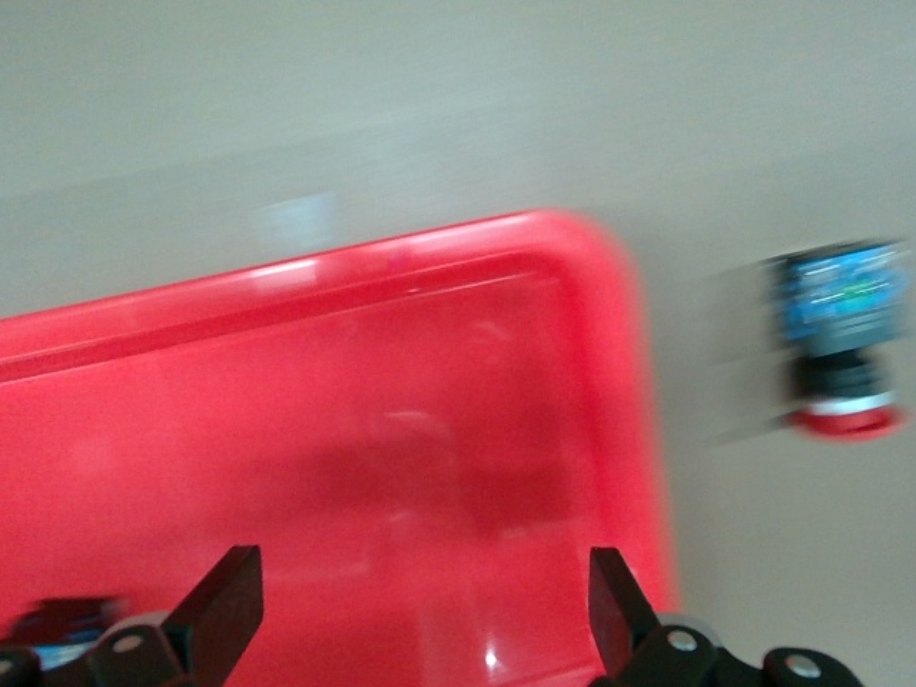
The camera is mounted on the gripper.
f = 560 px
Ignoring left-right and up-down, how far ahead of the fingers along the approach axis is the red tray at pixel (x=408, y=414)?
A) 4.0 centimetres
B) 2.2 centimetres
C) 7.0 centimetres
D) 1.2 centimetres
C) 7.0 centimetres
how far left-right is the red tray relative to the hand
1.2 centimetres left
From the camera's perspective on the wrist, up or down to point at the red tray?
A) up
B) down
A) up
